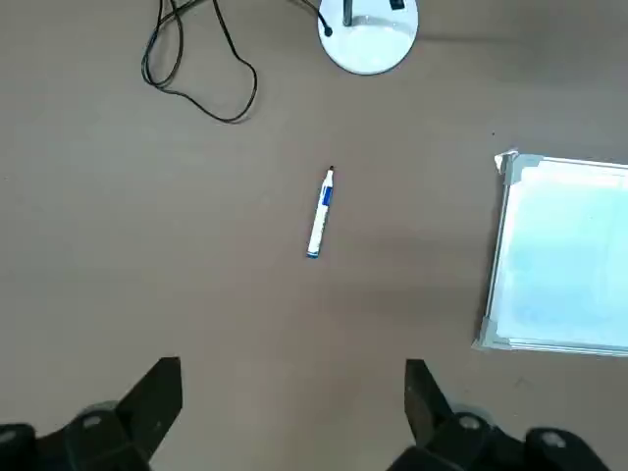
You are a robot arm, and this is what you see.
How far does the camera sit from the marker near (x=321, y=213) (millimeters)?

I'd say 552 millimeters.

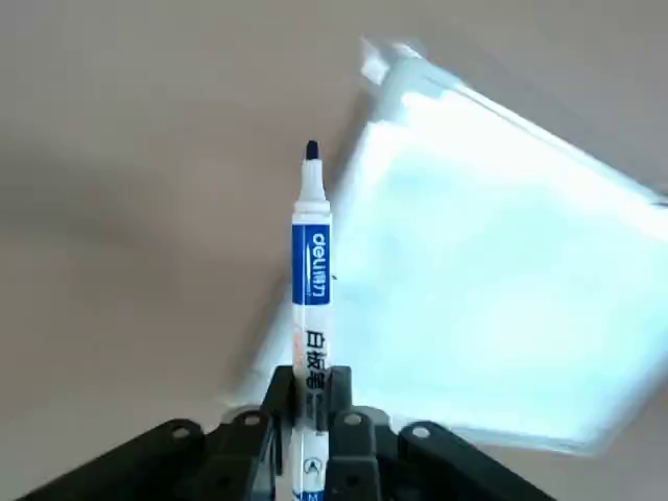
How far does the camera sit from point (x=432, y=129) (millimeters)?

I'd say 270 millimeters.

